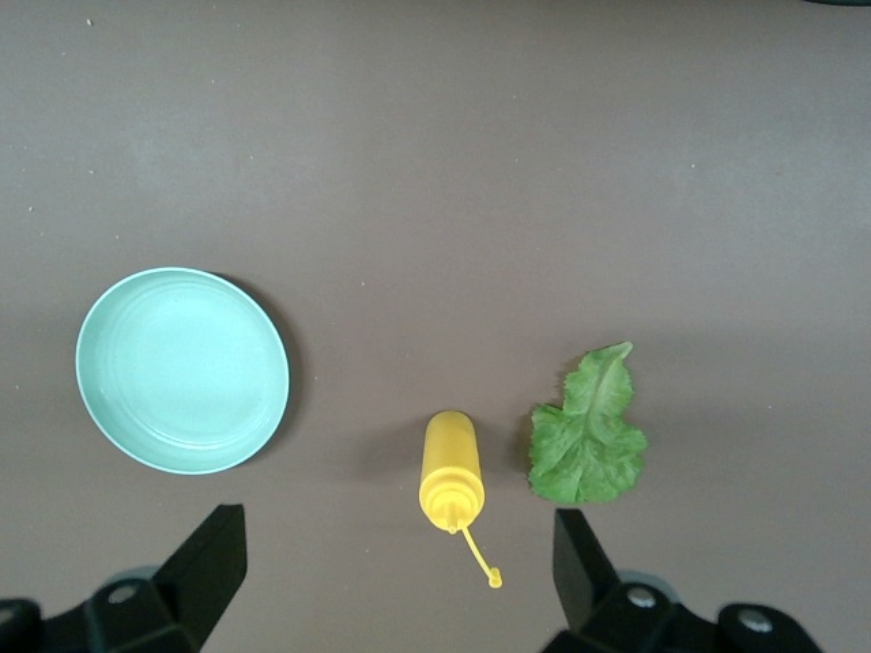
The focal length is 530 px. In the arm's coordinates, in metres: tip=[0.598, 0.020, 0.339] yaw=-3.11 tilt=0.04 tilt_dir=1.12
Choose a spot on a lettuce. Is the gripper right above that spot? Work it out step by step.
Lettuce: at (591, 438)
Where the gripper would land: (430, 337)
Offset right in the picture ≈ 0.152 m
Offset up in the picture ≈ -0.097 m
Picture right, in the arm's axes = (cos(yaw), sin(yaw)) = (cos(-3.11), sin(-3.11)) = (-1.000, -0.032)
Picture up, in the arm's axes = (-sin(yaw), cos(yaw)) = (0.032, -1.000)
Move = offset right × picture right + offset up × picture up = 0.152 × (-1.000, -0.032) + (-0.097) × (0.032, -1.000) = (-0.155, 0.092) m
New position = tip + move = (0.598, 0.020) + (-0.155, 0.092) = (0.443, 0.112) m
Distance to move = √((-0.155)² + 0.092²) = 0.180 m
Lined up (within 0.02 m)? 0.180 ≥ 0.02, so no
